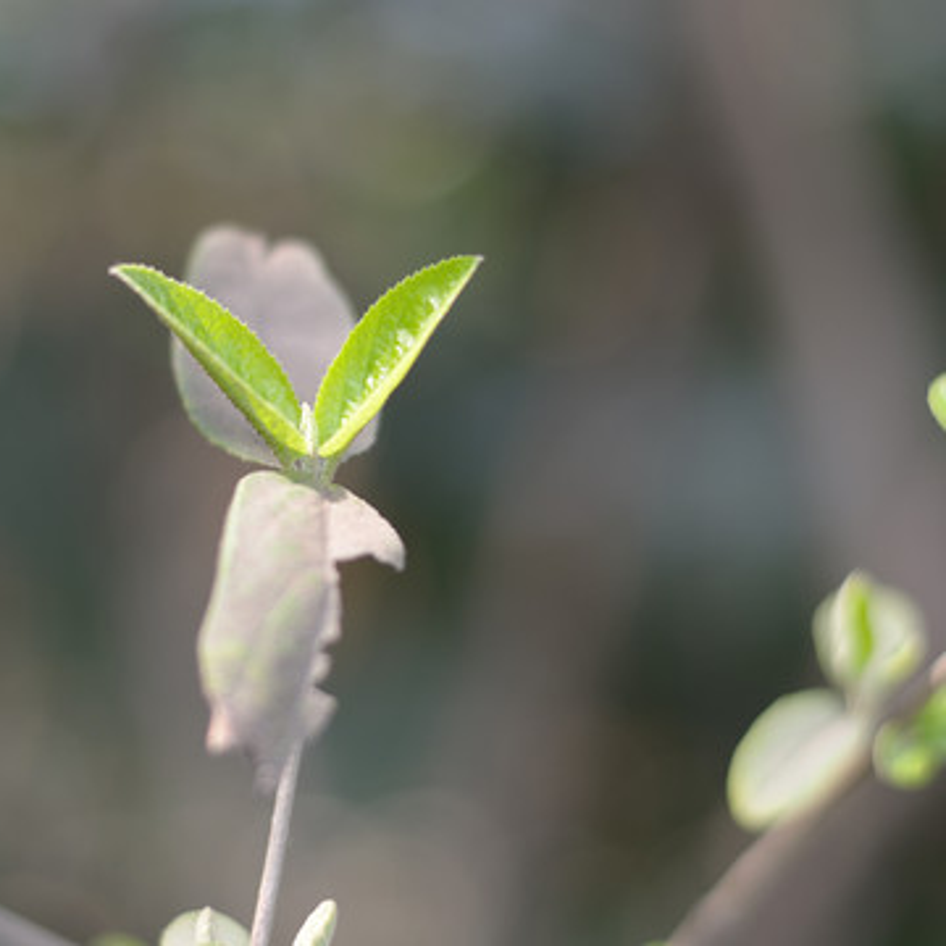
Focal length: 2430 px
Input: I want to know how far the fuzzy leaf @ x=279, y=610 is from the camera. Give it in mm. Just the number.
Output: 210
